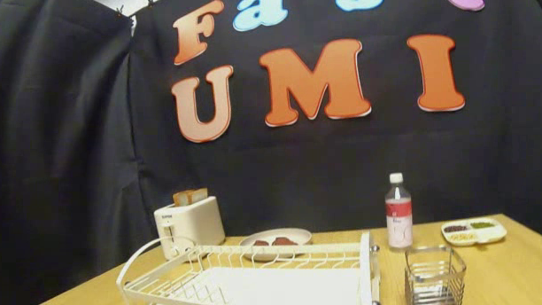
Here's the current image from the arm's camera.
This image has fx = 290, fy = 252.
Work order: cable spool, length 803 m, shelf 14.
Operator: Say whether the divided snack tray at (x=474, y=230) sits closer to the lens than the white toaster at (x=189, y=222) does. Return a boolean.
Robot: True
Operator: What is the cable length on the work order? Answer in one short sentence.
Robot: The cable length is 803 m.
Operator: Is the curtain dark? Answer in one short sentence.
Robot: Yes, the curtain is dark.
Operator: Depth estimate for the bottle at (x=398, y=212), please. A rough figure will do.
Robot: About 55 cm.
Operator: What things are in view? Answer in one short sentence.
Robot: I can see a toaster with bread, a plate, a white wire rack, a bottle, a wire basket, a divided tray, a table and letters on a dark curtain.
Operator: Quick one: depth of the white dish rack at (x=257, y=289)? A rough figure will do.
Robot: About 47 cm.
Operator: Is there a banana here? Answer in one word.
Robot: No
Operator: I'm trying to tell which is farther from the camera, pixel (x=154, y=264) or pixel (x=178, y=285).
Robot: Pixel (x=154, y=264).
